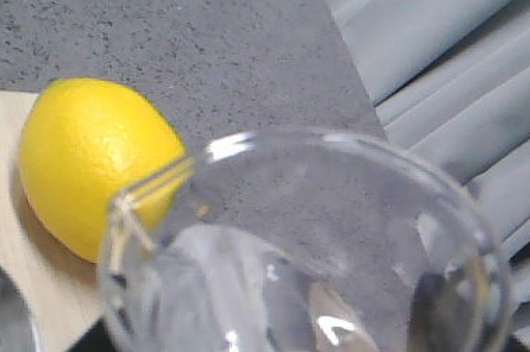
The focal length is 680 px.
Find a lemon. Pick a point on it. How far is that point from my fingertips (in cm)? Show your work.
Where the fingertips would meet: pixel (302, 326), depth ≈ 11.7 cm
Lemon: pixel (92, 137), depth ≈ 27.3 cm
Ahead = object depth − fingertip depth = 27.3 − 11.7 = 15.6 cm
Right of the fingertips ≈ -8.2 cm
Down from the fingertips ≈ -3.3 cm
Distance = √(ahead² + right² + down²) = √(15.6² + (-8.2)² + (-3.3)²) = 17.9 cm
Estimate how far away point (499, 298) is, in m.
0.077
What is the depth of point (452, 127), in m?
0.596
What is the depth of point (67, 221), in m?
0.274
